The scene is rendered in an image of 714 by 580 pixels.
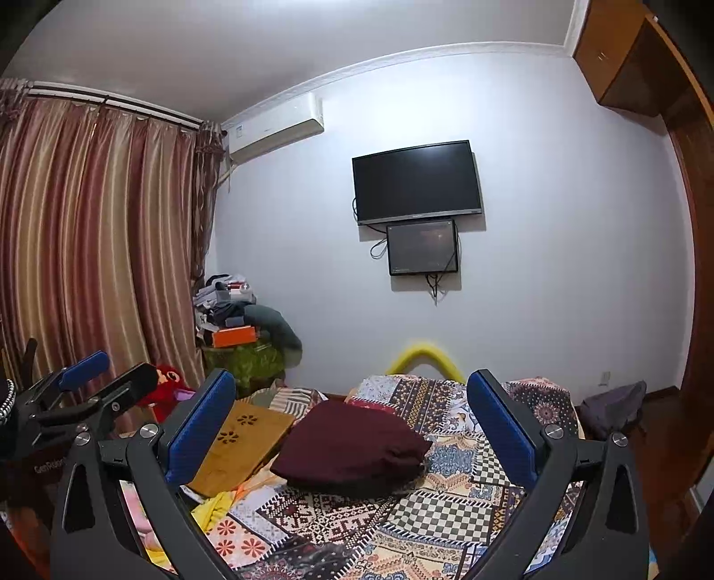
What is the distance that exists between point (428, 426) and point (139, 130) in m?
2.416

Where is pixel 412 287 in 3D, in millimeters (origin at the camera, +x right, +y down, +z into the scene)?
(370, -54, 1571)

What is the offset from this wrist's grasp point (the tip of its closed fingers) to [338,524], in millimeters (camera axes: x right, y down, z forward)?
(-20, 381, 247)

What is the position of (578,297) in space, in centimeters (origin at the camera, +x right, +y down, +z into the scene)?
(132.1, 0.6, 117.0)

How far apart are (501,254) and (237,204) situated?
1.943 metres

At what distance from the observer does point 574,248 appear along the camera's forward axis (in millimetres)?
1151

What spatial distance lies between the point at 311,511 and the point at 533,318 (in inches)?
57.47

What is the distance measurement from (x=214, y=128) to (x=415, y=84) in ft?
5.383

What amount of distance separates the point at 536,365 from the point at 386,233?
1196mm

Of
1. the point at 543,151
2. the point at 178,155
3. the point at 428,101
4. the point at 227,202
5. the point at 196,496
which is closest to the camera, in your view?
the point at 196,496

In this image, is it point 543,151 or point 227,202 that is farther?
point 227,202

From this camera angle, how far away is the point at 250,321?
1.624 m

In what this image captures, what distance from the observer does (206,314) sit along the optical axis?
1.762 metres

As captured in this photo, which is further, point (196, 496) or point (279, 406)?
point (279, 406)

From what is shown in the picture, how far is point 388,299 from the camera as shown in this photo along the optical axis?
1.636 meters

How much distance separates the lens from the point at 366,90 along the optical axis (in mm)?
1506

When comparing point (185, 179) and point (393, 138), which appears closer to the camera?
point (393, 138)

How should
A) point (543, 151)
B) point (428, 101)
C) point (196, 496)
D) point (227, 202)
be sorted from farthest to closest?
point (227, 202) > point (428, 101) > point (543, 151) > point (196, 496)

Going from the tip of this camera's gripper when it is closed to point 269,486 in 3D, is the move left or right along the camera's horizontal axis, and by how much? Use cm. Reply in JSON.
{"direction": "left", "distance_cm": 16.8}

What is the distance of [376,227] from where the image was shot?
161.1cm

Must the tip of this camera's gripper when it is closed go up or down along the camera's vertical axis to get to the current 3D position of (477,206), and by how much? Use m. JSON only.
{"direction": "up", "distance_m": 0.518}

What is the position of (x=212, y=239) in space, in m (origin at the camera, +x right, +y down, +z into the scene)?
(-1.176, -0.489, 2.143)

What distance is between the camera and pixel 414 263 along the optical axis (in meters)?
1.477

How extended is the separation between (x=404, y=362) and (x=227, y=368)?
3.630ft

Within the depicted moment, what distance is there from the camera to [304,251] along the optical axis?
1.822 m

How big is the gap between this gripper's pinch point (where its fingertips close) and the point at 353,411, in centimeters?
57.8

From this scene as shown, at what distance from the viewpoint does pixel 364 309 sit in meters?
1.704
